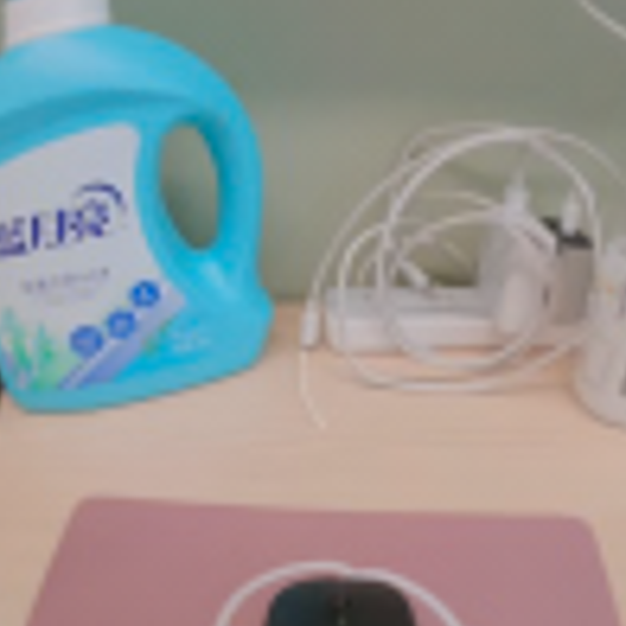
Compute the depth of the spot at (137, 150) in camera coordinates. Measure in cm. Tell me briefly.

In camera coordinates, the spot at (137, 150) has a depth of 26.6cm.

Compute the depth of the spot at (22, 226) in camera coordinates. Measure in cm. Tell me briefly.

In camera coordinates, the spot at (22, 226) has a depth of 26.2cm.

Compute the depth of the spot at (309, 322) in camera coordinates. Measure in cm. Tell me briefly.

In camera coordinates, the spot at (309, 322) has a depth of 37.3cm.

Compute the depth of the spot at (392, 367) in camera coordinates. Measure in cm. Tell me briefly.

In camera coordinates, the spot at (392, 367) has a depth of 35.3cm.

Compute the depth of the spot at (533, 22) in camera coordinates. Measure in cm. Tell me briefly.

In camera coordinates, the spot at (533, 22) has a depth of 31.8cm.

